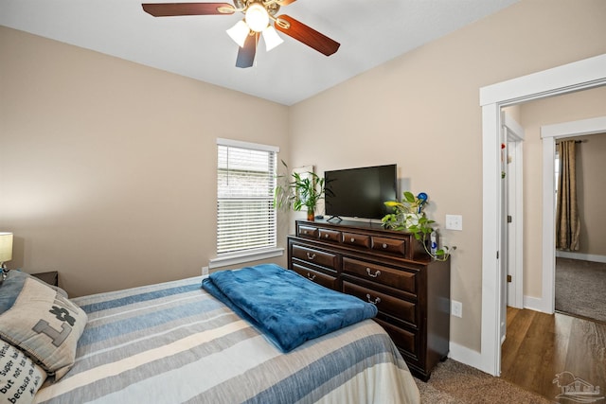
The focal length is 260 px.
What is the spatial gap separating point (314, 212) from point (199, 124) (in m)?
1.83

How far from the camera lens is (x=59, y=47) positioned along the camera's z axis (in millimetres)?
2316

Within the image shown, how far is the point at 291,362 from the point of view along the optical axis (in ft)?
3.60

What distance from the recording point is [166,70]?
2.86 meters

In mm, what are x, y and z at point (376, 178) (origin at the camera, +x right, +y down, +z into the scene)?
(728, -235, 2533)

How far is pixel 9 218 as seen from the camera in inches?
83.5

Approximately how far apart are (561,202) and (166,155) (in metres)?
7.36

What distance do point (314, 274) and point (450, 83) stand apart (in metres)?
2.21

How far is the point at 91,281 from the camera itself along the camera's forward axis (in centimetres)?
245

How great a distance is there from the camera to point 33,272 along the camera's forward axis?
2199 mm

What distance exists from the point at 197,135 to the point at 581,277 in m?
6.26

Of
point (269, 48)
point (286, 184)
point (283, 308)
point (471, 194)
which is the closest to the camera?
point (283, 308)

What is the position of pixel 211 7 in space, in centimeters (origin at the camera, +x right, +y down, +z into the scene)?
(-52, -111, 146)

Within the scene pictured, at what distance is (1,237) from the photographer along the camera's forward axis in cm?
182

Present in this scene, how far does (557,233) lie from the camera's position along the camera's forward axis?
5.46 metres

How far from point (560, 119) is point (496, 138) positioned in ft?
5.83

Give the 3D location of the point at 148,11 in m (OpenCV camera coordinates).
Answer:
(-0.87, -1.07, 1.43)

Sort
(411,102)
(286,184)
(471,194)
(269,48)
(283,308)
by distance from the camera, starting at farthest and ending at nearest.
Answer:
(286,184), (411,102), (471,194), (269,48), (283,308)

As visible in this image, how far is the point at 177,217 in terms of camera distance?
117 inches

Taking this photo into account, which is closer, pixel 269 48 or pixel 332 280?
pixel 269 48

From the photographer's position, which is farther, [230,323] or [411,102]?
[411,102]

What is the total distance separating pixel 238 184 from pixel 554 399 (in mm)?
3498

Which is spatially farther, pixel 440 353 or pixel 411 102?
pixel 411 102
